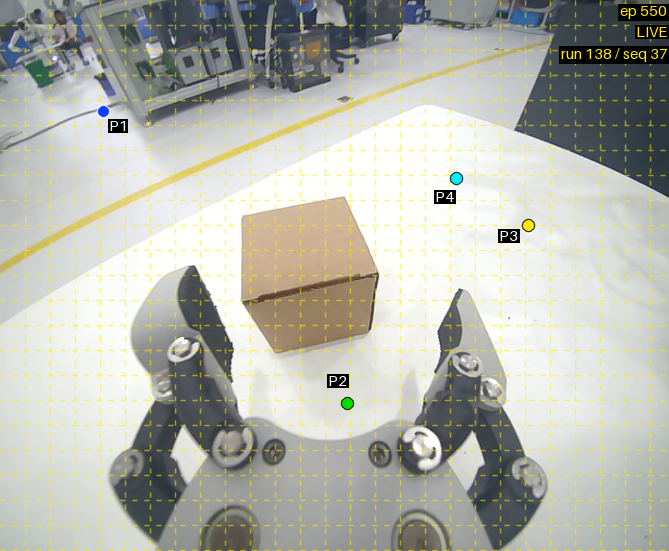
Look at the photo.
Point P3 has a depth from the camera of 272 millimeters.
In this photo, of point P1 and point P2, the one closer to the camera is point P2.
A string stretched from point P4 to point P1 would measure 4148 millimeters.
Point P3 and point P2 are 276 millimeters apart.
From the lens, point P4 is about 334 millimeters away.
